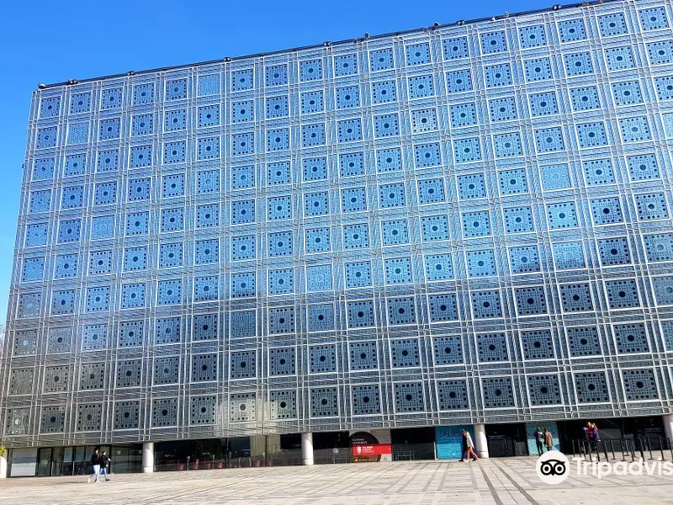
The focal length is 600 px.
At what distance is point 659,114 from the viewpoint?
1339 inches

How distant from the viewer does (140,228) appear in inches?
1491

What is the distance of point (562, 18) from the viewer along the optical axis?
121 feet

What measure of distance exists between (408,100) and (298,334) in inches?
624

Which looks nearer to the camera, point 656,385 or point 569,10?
point 656,385

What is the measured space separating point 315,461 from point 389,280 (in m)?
10.9

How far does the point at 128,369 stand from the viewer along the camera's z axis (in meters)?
35.3

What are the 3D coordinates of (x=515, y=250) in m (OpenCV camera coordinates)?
(9.89, -0.12, 33.03)

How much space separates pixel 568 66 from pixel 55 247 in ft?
111

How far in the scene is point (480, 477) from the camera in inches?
806

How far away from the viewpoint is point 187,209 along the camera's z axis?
37.6 meters

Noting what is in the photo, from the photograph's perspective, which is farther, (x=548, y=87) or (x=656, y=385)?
(x=548, y=87)

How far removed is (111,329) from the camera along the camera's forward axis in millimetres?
36233

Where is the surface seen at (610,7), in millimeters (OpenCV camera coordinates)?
(16767, -14964, 36472)

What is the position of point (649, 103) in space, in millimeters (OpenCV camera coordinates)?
(18078, -8615, 34325)

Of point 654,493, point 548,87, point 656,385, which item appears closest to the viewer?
point 654,493

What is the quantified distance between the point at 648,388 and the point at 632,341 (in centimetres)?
244

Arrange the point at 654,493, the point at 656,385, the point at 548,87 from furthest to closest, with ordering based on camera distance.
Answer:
the point at 548,87 > the point at 656,385 > the point at 654,493

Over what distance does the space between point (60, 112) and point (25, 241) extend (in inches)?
372

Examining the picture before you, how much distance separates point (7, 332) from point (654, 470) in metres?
36.0

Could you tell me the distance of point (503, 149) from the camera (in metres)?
35.1

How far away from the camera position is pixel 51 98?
42279mm

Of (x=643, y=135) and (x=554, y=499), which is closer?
(x=554, y=499)
